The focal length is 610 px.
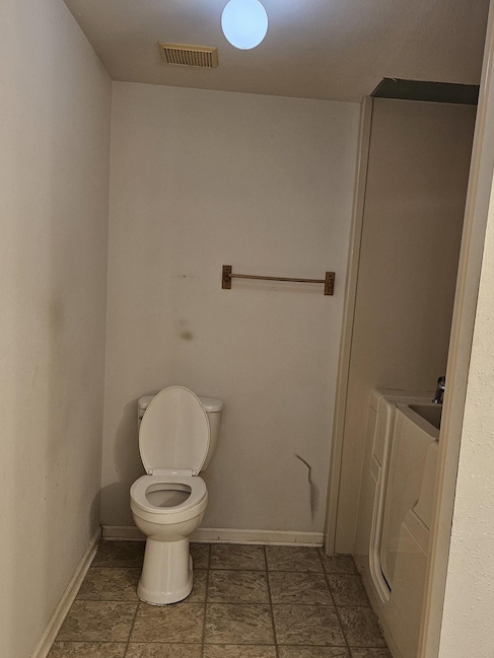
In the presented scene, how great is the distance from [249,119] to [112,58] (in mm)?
663

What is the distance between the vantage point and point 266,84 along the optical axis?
2.73 metres

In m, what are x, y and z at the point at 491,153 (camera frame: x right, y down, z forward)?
(0.57, -0.41, 1.41)

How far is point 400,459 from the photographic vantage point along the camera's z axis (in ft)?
7.63

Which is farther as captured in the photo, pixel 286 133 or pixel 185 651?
pixel 286 133

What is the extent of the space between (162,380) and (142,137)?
1.15 m

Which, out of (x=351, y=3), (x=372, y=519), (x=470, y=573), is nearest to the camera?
(x=470, y=573)

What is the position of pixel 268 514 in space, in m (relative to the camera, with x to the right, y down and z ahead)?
(0.11, 0.95, 3.09)

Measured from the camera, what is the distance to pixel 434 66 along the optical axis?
2.33 meters

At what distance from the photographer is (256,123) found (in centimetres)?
290

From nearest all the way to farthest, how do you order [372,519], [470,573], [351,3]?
[470,573]
[351,3]
[372,519]

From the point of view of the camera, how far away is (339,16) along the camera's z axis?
200 cm

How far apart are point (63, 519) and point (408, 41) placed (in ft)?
7.03

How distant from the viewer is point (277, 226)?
2946mm

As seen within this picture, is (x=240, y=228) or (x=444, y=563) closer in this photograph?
(x=444, y=563)

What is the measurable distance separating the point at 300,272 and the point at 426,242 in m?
0.60

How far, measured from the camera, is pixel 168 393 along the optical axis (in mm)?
2822

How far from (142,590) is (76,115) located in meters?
1.89

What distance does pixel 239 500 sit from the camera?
3.08m

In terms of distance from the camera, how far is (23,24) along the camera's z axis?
67.6 inches

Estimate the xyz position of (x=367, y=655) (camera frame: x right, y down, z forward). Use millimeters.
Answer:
(447, 1211, 2211)

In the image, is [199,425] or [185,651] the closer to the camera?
[185,651]

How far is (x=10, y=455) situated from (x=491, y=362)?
1.31 m
